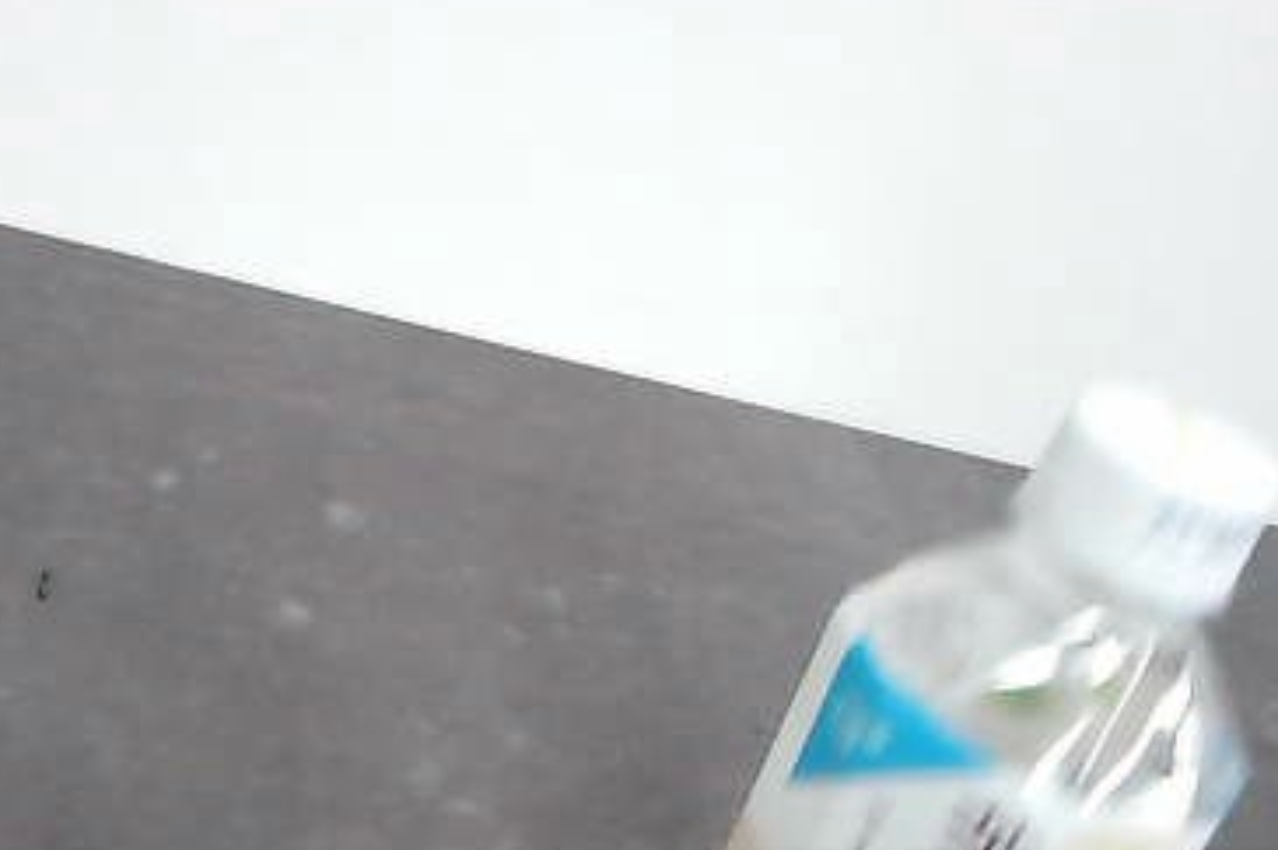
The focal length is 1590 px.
In this image, the depth of the cap seen at (1153,494) is roughly 8.3 inches.
The camera is separated from the bottle seen at (1006,764) by 8.5 inches.
A gripper closing on the cap seen at (1153,494) needs an opening of about 1.2 inches.
Measured in 3D, the distance from the bottle seen at (1006,764) to the cap seen at (1153,494) is 1.6 inches.
